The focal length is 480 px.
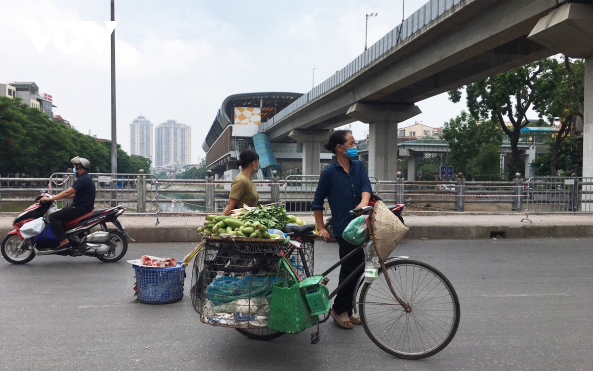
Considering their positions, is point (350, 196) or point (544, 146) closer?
point (350, 196)

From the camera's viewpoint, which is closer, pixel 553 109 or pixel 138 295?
pixel 138 295

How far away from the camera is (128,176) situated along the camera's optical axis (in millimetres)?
12320

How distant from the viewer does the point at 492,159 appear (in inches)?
1869

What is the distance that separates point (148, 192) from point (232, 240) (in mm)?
9239

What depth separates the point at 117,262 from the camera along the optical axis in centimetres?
759

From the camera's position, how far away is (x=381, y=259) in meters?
3.69

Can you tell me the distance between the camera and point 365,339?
419 centimetres

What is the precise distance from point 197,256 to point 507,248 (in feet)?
24.4

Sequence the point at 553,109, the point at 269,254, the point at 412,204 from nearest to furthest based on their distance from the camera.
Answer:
the point at 269,254, the point at 412,204, the point at 553,109

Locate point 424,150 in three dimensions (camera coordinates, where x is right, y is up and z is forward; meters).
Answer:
(18.36, 5.01, 69.69)

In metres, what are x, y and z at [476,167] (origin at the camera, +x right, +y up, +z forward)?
(18.04, 1.81, 48.69)

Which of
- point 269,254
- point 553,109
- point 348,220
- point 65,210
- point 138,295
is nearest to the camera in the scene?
point 269,254

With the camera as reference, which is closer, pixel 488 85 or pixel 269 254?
pixel 269 254

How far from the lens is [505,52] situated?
20.6 meters

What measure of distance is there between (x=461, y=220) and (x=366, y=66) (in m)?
16.2

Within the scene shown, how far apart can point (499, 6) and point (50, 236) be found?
16.0 meters

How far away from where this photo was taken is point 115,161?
1906 cm

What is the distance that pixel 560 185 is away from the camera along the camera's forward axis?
13.1 meters

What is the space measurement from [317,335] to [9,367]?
7.41ft

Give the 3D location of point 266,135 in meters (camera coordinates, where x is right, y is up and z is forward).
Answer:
(-4.41, 7.27, 70.31)

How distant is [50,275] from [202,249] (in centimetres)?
384

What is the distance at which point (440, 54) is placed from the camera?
2067cm
